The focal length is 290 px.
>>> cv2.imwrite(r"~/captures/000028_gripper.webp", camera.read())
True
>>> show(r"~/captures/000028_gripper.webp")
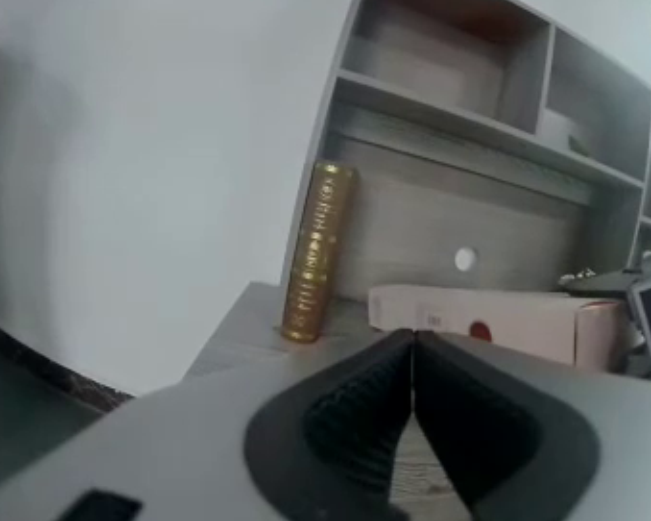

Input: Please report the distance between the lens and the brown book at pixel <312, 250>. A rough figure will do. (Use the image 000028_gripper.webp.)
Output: About 345 millimeters from the camera.
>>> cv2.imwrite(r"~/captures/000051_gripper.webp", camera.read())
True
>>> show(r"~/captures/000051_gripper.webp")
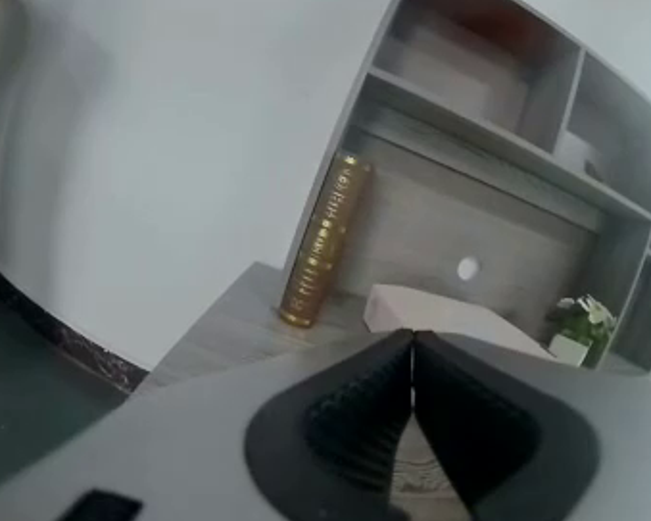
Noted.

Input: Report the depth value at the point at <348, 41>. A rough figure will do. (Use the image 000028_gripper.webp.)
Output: Roughly 306 millimeters.
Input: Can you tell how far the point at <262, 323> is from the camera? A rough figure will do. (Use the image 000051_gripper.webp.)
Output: Somewhere near 368 millimeters.
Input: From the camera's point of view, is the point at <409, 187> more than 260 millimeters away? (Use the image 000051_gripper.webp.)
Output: Yes
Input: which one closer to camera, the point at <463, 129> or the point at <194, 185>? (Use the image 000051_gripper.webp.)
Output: That's the point at <463, 129>.
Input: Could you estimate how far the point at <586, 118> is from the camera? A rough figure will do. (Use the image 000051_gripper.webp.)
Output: 395 millimeters, roughly.
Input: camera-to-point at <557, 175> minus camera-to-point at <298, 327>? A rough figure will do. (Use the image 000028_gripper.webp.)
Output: The gap is 71 millimeters.
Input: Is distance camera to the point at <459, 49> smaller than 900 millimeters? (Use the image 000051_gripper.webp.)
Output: Yes
